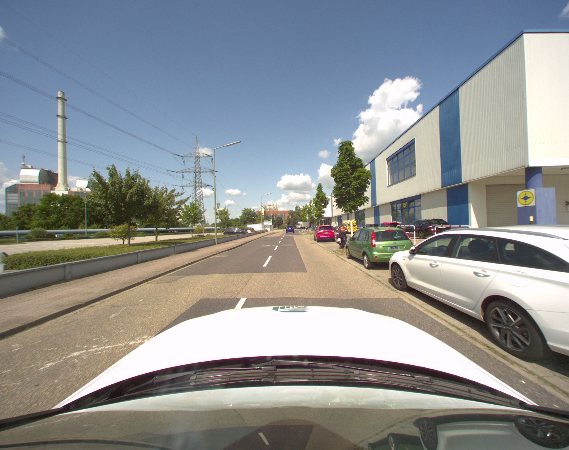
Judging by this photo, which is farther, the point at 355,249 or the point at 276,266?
the point at 355,249

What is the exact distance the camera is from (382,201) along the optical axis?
1085 inches

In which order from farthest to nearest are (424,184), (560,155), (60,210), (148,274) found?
(60,210)
(424,184)
(560,155)
(148,274)

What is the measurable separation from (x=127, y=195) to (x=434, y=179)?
20.9 m

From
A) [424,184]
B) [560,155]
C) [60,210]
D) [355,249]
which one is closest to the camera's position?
[355,249]

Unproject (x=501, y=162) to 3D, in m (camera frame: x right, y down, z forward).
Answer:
(11.88, -3.36, 11.62)

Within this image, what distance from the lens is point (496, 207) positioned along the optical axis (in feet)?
46.7

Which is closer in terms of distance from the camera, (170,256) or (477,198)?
(170,256)

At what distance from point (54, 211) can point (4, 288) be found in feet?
313

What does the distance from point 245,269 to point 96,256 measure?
18.8ft

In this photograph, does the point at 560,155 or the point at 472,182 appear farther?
the point at 472,182

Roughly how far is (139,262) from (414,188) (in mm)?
22032

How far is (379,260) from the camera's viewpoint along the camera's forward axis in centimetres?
725

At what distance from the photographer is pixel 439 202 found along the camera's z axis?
1722cm

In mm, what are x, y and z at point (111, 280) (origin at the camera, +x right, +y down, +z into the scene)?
(-5194, 1655, 6527)

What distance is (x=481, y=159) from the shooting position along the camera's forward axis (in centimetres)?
1290

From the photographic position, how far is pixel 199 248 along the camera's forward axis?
1565 cm

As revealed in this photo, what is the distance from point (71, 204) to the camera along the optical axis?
75560mm

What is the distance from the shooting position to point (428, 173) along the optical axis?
17994 millimetres

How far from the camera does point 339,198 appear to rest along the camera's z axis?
1229 cm

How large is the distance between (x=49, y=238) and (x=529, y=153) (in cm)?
5567

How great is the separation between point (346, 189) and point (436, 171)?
10.2 m

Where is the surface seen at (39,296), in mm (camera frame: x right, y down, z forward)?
(-5766, 1649, 5146)
